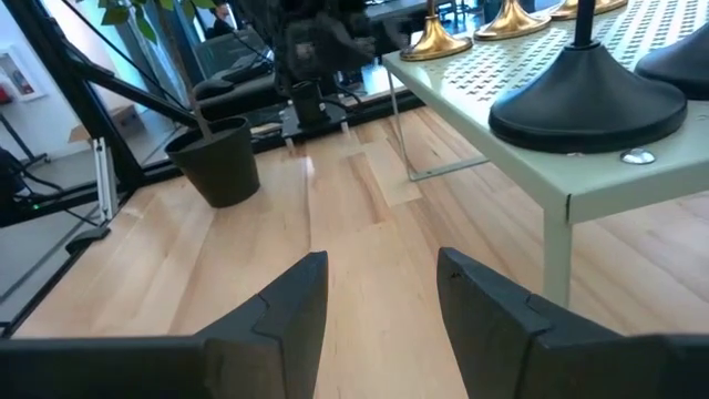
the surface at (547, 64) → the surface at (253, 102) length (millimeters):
824
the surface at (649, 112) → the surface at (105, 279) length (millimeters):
518
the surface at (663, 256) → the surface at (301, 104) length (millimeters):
549
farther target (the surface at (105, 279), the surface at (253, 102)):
surface at (253, 102)
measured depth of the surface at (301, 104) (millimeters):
651
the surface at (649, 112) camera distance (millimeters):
119
